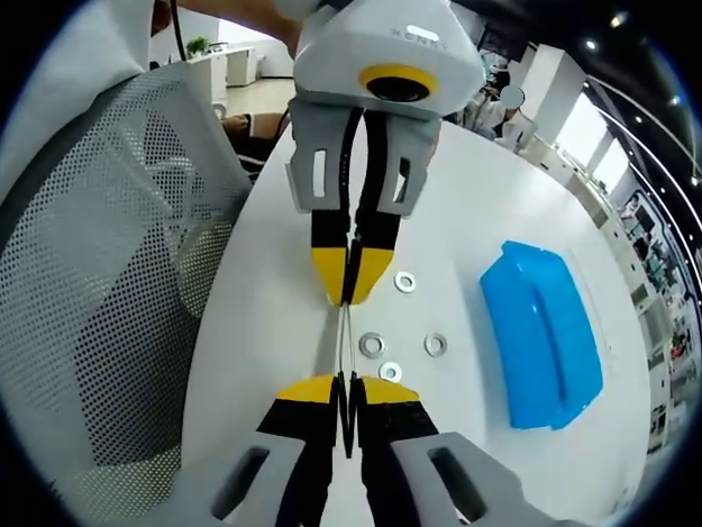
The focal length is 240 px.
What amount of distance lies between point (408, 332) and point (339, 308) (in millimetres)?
54

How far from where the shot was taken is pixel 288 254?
18.6 cm

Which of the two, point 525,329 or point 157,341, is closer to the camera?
point 157,341

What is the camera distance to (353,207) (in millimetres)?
236

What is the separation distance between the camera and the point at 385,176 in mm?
123

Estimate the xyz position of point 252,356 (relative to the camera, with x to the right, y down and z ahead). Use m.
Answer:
(-0.063, 0.059, 0.134)

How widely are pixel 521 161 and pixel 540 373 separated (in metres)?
0.79

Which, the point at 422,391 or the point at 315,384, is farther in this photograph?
the point at 422,391

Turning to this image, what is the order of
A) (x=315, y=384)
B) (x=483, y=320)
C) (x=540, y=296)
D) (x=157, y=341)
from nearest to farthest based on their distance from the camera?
(x=315, y=384) < (x=157, y=341) < (x=483, y=320) < (x=540, y=296)

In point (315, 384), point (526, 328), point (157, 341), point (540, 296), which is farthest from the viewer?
point (540, 296)

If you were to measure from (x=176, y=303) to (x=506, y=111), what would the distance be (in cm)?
237.0

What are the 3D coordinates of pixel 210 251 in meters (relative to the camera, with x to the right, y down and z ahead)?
(-0.130, -0.012, 0.193)

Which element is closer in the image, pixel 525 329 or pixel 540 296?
pixel 525 329

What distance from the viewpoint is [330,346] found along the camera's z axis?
15.0cm

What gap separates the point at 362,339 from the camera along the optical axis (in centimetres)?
15.6

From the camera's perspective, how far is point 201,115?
149mm

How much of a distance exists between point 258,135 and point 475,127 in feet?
6.00

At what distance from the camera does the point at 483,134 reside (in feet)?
5.41

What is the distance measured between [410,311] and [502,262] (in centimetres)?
9.7

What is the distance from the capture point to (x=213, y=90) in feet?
6.79

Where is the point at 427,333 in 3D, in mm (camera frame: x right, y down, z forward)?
(59, 53, 171)

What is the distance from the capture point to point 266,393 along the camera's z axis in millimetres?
122

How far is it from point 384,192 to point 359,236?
31 mm
